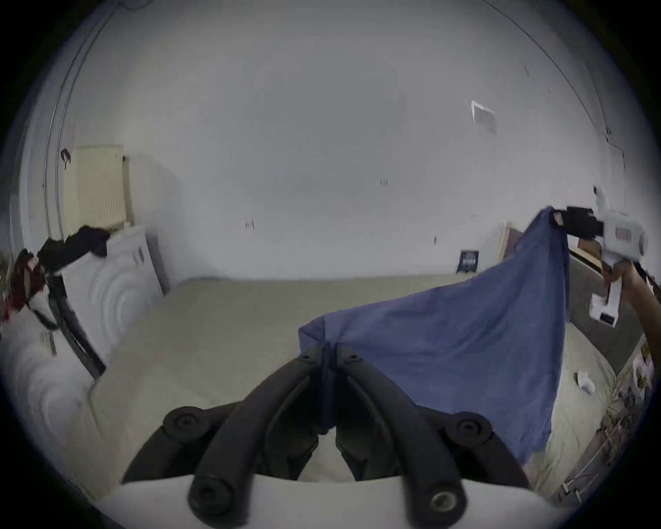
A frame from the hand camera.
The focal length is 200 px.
range to the point at (285, 282) = 928 millimeters.
the point at (180, 187) observed depth = 772 millimeters.
the point at (490, 254) camera depth = 1086 millimeters.
Euclidean the point at (203, 291)–the point at (285, 282) = 407 millimeters.
greater camera distance (the point at (377, 270), the point at (320, 192)) = The point at (377, 270).
the point at (490, 254) to the point at (320, 192) straight line = 1235 millimeters.
